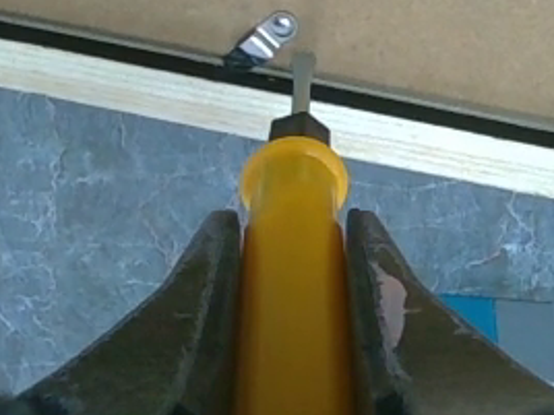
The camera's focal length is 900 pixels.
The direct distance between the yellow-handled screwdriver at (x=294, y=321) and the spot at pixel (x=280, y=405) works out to 1.4 centimetres.
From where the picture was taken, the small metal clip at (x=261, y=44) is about 21.8 centimetres away.
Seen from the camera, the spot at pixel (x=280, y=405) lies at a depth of 10.4 centimetres.
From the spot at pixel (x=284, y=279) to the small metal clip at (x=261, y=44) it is 10.7 centimetres.
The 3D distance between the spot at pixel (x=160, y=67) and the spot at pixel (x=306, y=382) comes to 12.8 centimetres.
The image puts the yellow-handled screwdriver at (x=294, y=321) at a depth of 11.6 centimetres.
